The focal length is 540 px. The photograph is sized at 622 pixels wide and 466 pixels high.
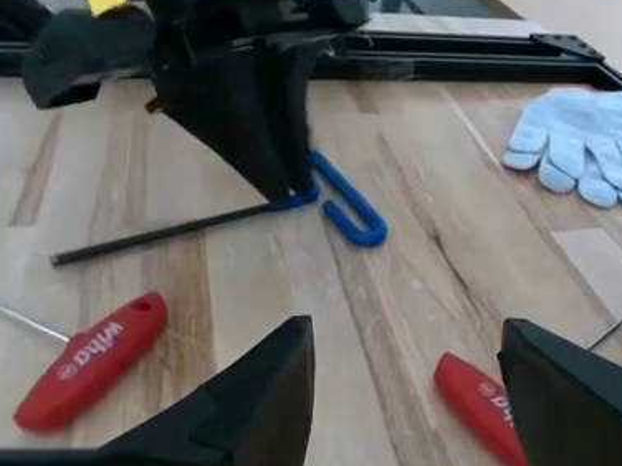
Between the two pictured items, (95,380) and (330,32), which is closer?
(95,380)

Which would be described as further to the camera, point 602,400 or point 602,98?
point 602,98

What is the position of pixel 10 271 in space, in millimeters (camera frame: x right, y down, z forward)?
(-152, 20, 286)

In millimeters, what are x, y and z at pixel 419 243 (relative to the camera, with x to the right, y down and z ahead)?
(67, 7, 326)

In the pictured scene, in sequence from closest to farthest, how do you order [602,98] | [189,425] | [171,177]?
[189,425] → [171,177] → [602,98]

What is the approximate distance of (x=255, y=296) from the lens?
0.928 feet

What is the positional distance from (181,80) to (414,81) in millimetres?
314

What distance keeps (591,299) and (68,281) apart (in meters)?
0.287

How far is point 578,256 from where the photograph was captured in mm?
326

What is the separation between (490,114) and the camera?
1.540 ft

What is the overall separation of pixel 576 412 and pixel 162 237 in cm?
27.0

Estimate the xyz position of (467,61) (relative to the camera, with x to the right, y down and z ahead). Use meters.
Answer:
(0.153, -0.167, 0.514)

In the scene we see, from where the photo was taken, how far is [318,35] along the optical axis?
0.924 feet

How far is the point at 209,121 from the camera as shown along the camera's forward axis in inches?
10.30

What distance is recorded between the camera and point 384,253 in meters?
0.317

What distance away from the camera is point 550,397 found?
0.079 m

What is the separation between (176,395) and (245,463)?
0.187 meters

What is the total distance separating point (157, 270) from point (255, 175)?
75 mm

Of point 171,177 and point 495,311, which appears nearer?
point 495,311

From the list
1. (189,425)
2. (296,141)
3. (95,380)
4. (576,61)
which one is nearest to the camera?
(189,425)

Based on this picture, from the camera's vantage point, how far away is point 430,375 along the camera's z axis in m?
0.250

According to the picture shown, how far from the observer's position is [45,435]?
218 millimetres

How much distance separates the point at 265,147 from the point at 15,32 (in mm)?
291
